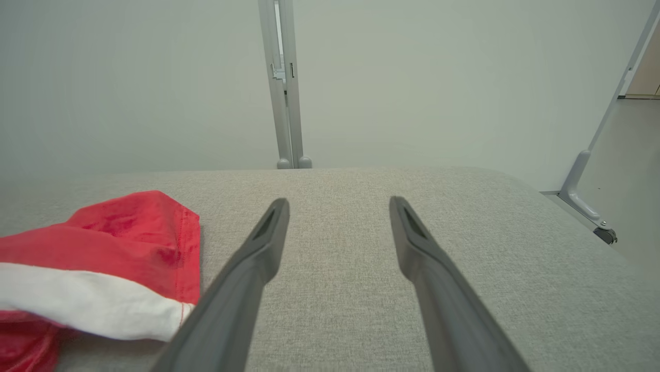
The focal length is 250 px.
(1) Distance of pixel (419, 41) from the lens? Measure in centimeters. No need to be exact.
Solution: 58 centimeters
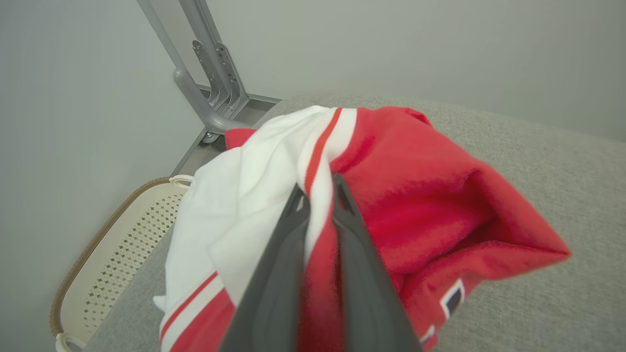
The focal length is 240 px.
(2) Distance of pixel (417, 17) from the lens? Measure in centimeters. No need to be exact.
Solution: 37 centimeters
